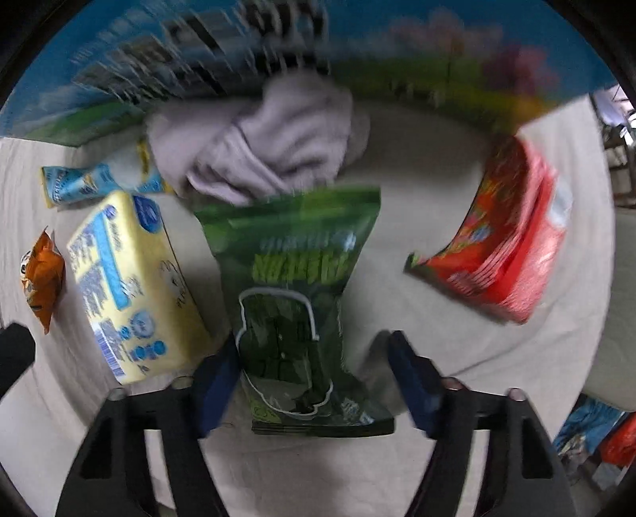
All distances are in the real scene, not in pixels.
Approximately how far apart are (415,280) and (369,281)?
2.3 cm

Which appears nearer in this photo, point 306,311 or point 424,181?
point 306,311

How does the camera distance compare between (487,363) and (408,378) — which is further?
(487,363)

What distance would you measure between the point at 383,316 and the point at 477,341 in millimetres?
59

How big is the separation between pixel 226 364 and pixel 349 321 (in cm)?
5.8

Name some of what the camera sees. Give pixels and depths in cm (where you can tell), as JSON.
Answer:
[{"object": "crumpled lilac cloth", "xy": [270, 139]}, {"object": "red snack bag", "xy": [505, 238]}, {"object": "green snack bag", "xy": [294, 286], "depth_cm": 7.2}]

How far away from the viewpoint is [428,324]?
0.110m

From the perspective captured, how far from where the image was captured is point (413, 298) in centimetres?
10.9

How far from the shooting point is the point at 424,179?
103 mm

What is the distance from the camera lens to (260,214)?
0.214 ft

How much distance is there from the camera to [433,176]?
4.03 inches

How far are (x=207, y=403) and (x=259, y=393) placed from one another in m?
0.035

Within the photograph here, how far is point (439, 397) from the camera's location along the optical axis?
0.061 metres

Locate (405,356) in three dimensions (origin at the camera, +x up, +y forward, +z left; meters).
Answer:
(-0.034, 0.088, -0.035)

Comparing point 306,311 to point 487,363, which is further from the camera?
point 487,363

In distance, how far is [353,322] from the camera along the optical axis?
0.367ft

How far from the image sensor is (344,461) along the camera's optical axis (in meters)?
0.118

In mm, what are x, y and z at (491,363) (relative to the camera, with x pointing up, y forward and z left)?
(-54, 108, -101)
